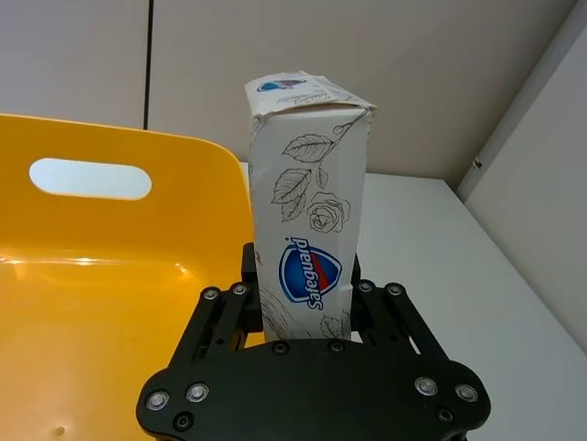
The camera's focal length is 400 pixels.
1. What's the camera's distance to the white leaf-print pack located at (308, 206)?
Approximately 0.113 meters.
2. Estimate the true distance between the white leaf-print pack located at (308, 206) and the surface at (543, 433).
They're about 0.330 meters apart.
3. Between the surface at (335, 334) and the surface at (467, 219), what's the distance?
Roughly 0.446 meters in a straight line.
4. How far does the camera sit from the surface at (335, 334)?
I'd estimate 0.141 meters.
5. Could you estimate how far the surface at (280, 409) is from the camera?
Maybe 0.098 meters.
